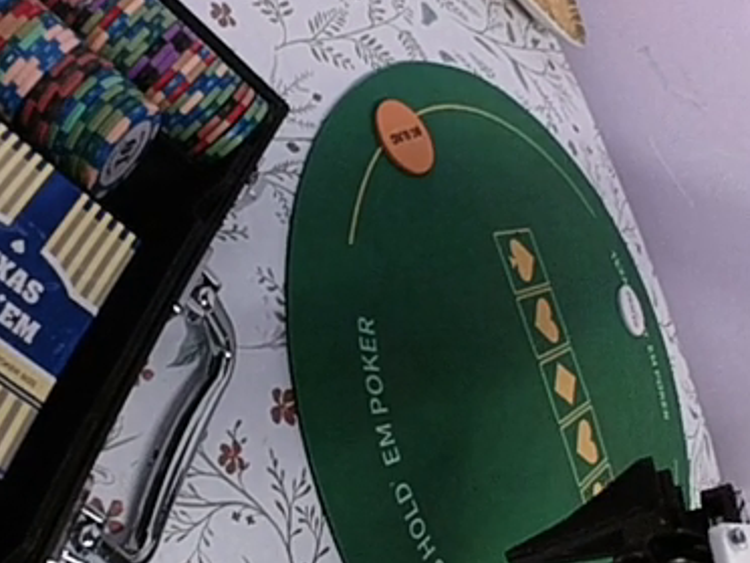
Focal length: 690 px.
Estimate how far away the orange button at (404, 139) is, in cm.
41.6
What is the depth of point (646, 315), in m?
0.63
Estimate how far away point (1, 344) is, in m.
0.18
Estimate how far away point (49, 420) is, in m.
0.18
